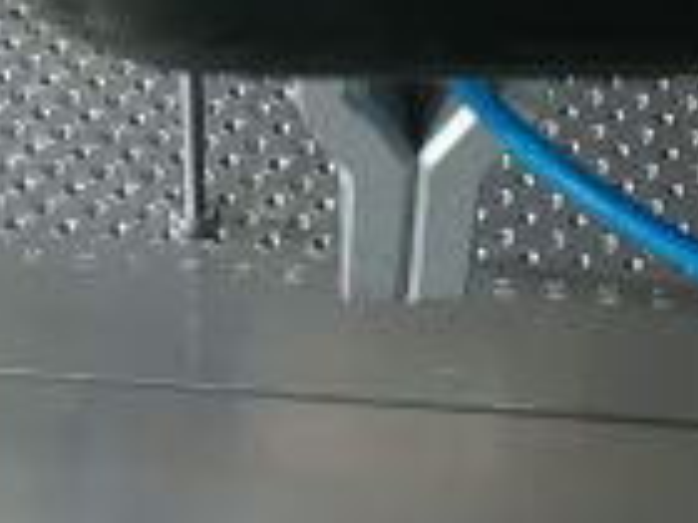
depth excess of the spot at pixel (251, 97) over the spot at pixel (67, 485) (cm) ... 12.2
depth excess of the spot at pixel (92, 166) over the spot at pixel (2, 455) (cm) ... 8.5
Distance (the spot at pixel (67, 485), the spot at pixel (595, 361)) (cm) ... 19.5
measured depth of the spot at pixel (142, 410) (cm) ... 53.5
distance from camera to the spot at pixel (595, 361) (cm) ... 56.1
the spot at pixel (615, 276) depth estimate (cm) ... 58.6
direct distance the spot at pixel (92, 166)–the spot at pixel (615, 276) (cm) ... 21.1
